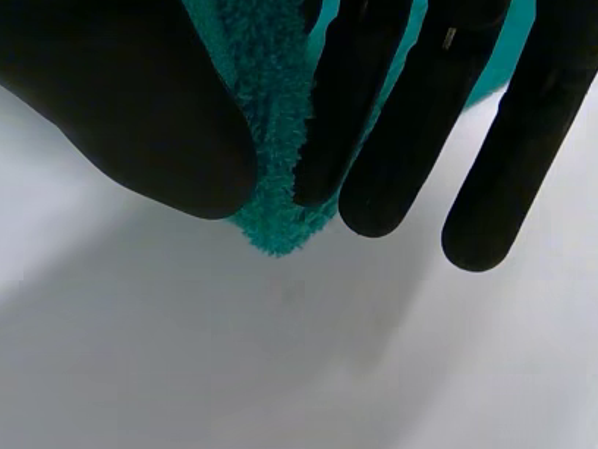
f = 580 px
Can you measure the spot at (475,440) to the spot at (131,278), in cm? 12.2cm
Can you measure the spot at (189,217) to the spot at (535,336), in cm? 13.3cm
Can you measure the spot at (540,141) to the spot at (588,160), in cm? 15.6cm
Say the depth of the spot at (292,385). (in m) 0.172m
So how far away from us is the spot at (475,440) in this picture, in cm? 18.7cm
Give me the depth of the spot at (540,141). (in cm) 12.3cm
